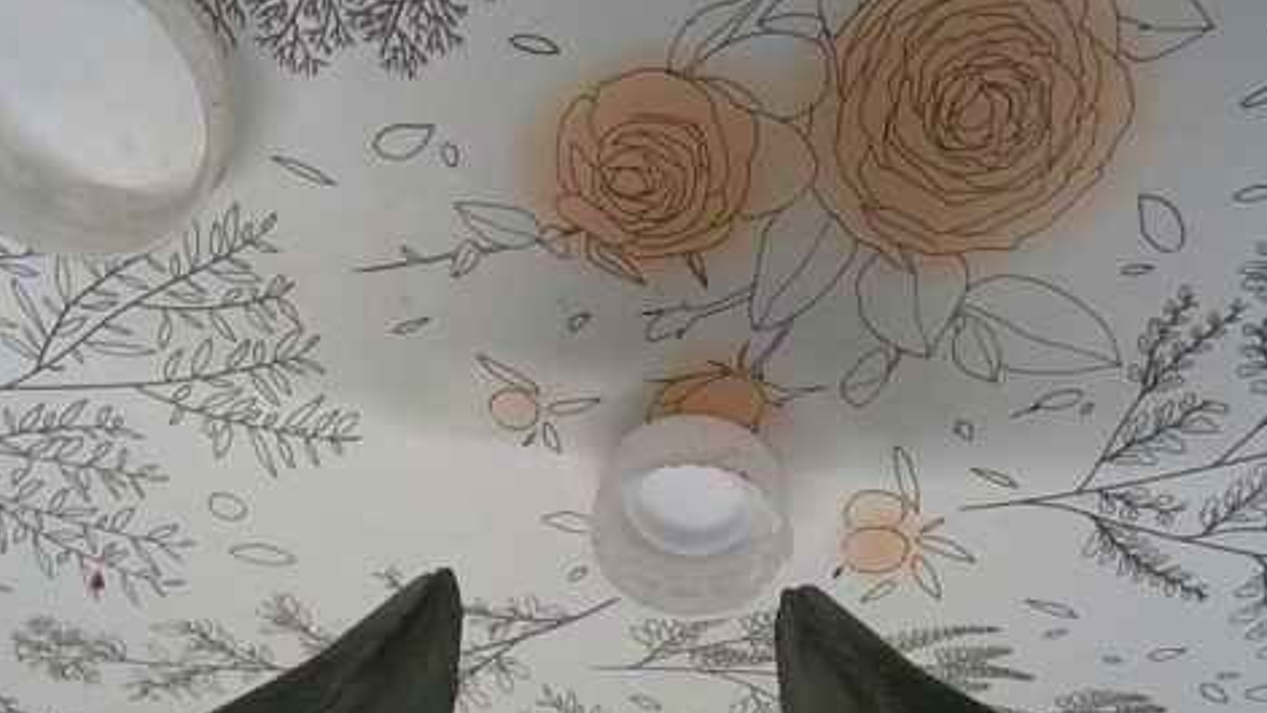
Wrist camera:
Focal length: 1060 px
(1) Ranking the objects by how close they appear to the image's bottom edge, closest first, does the small pale bottle cap near <692, 515> rank above the wider white cap near <57, 87>? Answer in JSON.
Solution: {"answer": "yes"}
(2) After mirroring the image left-to-right, which would appear higher, the small pale bottle cap near <692, 515> or the wider white cap near <57, 87>? Answer in JSON.
Solution: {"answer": "the wider white cap"}
(3) If I exchange the positions of the wider white cap near <57, 87> and the small pale bottle cap near <692, 515>, which way does the small pale bottle cap near <692, 515> travel in this photo, left or right? Answer in JSON.
Solution: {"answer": "left"}
(4) If a line-scan sensor read this frame column by column starting from the left edge, which would it capture first, the small pale bottle cap near <692, 515> or the wider white cap near <57, 87>? Answer in JSON.
Solution: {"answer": "the wider white cap"}
